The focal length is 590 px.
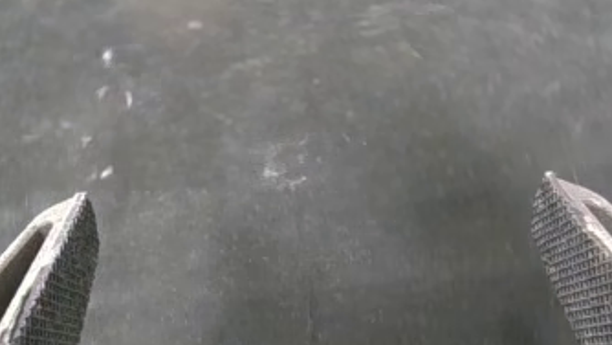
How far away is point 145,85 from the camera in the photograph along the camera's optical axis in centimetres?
25.3

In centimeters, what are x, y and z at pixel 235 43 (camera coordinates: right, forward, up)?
(-3.1, 26.5, 5.6)

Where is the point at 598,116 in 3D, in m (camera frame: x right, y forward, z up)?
(0.114, 0.241, 0.021)

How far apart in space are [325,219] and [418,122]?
0.058 m

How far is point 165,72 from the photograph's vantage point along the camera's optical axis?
25.7cm

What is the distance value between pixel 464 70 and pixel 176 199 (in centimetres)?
13.0

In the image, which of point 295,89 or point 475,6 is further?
point 475,6

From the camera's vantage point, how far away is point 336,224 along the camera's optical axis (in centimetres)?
21.6

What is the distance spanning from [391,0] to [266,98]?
3.03 inches

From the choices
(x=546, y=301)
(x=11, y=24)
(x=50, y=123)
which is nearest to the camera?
(x=546, y=301)

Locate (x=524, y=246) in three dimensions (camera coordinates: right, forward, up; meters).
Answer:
(0.076, 0.211, -0.026)

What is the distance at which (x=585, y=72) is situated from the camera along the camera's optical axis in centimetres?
25.3

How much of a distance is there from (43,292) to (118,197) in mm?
137

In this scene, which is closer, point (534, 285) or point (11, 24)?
point (534, 285)

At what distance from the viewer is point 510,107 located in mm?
244

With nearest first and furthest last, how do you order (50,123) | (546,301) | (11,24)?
(546,301) → (50,123) → (11,24)

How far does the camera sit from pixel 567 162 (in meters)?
0.230

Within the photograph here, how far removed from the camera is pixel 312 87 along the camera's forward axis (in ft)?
0.822

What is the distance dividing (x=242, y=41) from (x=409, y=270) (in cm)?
12.6

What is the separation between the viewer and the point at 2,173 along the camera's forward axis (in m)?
0.230

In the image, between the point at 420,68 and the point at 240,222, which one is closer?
the point at 240,222

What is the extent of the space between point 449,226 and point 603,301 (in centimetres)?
11.7

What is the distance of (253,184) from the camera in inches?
8.88
